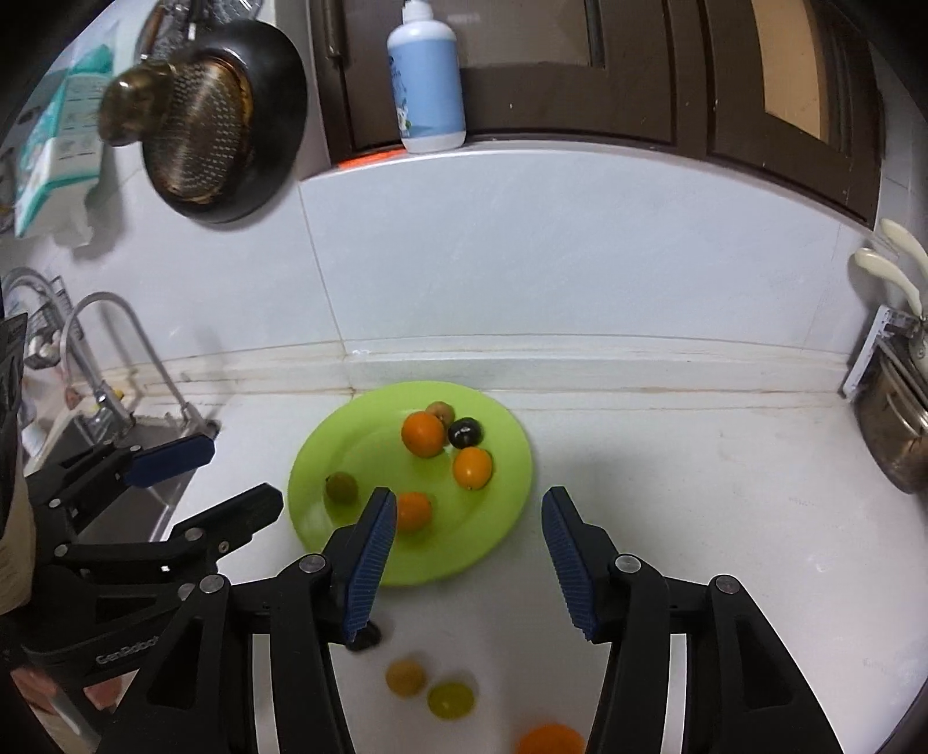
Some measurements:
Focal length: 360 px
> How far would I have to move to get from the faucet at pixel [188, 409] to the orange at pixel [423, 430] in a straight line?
327 millimetres
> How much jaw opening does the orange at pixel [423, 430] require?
39 millimetres
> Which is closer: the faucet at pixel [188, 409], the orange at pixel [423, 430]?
the orange
